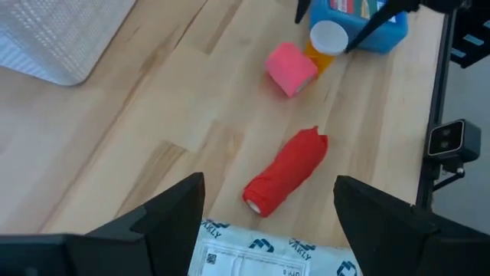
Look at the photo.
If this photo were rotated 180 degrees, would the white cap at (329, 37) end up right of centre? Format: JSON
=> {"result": "no"}
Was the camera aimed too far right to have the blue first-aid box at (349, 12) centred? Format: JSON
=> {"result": "no"}
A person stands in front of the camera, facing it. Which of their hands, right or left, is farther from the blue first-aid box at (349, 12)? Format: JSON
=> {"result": "right"}
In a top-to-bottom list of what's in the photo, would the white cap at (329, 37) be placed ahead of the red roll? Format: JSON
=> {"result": "yes"}
